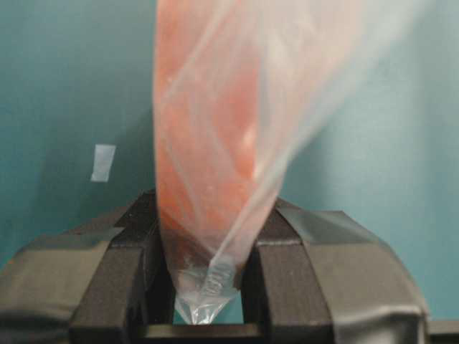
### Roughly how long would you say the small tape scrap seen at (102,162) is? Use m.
approximately 0.013 meters

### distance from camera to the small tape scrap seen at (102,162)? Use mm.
approximately 156 millimeters

